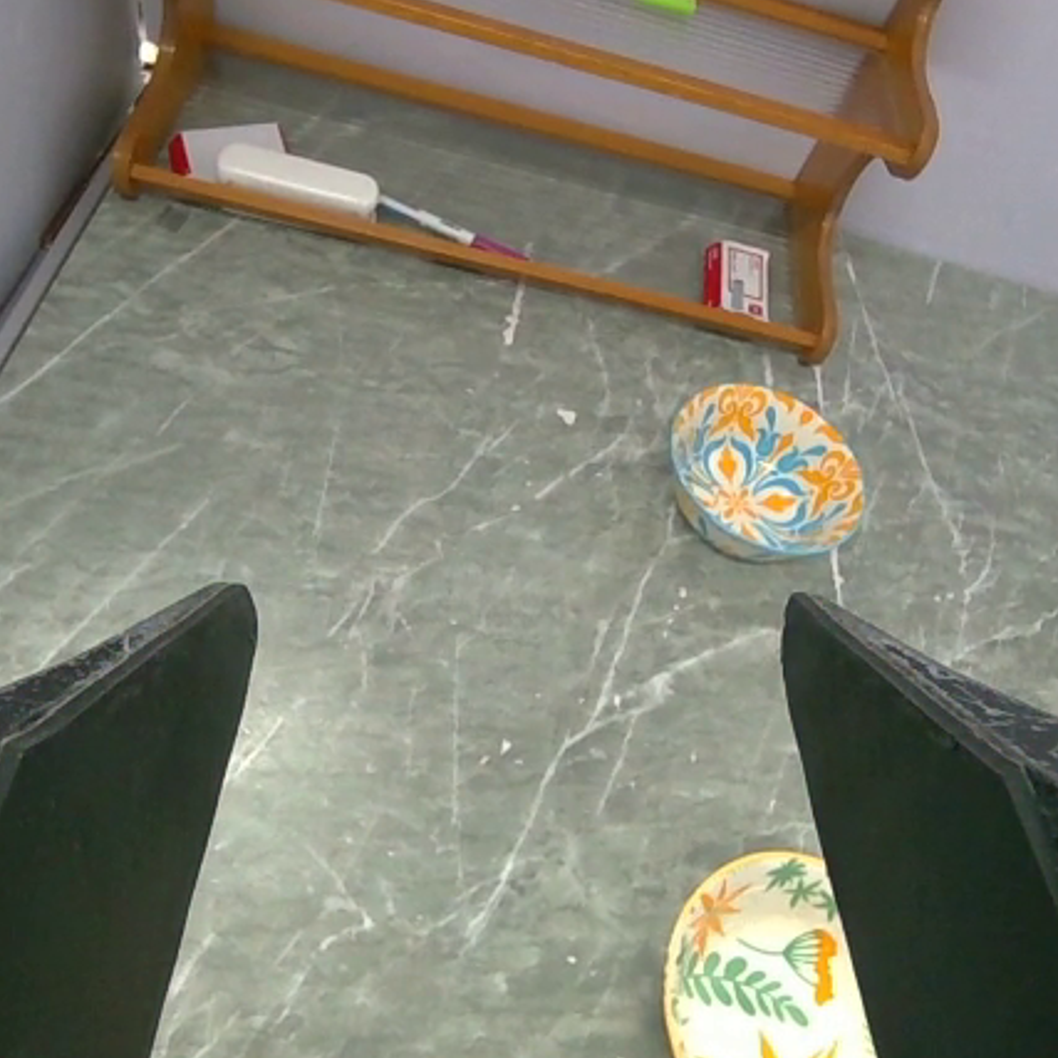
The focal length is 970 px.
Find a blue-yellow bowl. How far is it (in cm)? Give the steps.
Location: (766, 474)
Opposite edges: (766, 387), (766, 561)
Size in the image = 561 − 387 = 174 px
True size ≈ 10.9 cm
Depth = focal length × true size ÷ size in the image = 970 × 10.9 ÷ 174 = 60.8 cm
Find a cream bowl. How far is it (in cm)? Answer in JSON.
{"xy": [761, 1004], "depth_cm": 43.5}
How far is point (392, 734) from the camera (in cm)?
47.5
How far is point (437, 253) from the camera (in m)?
0.647
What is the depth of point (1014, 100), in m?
0.703
